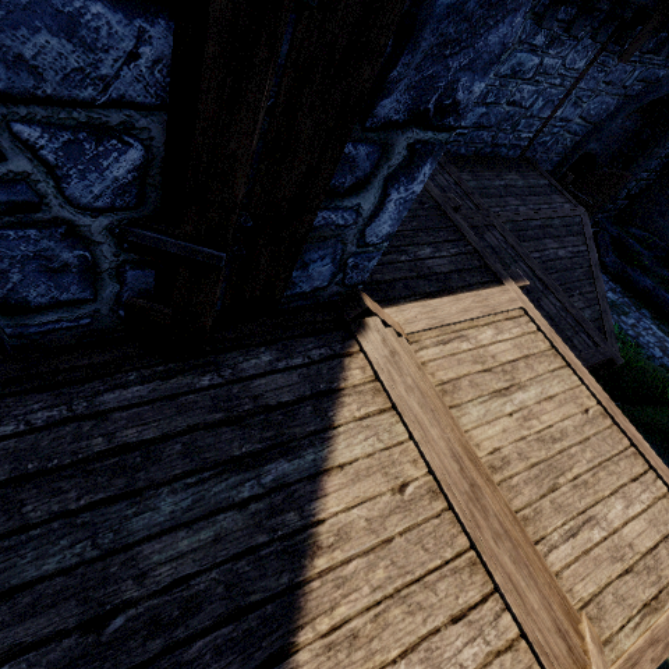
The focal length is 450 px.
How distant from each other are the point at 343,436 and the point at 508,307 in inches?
120

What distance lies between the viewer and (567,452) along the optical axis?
411 cm

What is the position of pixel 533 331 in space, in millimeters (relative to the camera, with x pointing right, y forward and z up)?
(2141, 4994, 47)

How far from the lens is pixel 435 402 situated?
343 centimetres

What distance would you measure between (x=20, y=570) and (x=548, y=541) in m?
3.40

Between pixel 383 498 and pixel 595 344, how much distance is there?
7.86 m

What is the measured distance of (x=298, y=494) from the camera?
8.05 ft

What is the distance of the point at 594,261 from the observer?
35.7 ft

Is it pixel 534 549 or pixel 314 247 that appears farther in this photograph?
pixel 534 549

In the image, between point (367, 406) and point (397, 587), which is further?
point (367, 406)

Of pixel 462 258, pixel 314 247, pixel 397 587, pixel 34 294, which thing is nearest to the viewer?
pixel 34 294

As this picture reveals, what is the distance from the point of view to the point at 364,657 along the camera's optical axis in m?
2.13

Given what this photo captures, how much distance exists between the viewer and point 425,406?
3.08 meters

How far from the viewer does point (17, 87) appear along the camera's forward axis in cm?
132

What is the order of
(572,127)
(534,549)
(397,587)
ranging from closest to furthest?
(397,587)
(534,549)
(572,127)

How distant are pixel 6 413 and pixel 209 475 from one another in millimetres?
1057

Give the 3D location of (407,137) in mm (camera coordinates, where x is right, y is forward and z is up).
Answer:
(373, 2300, 1021)

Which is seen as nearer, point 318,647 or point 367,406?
point 318,647

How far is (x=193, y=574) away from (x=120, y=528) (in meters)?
0.40

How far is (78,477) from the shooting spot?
210cm

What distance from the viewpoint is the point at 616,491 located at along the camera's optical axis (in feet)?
13.3

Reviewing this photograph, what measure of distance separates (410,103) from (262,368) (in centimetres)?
171

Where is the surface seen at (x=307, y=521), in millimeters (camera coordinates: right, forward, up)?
(-150, 2386, -987)
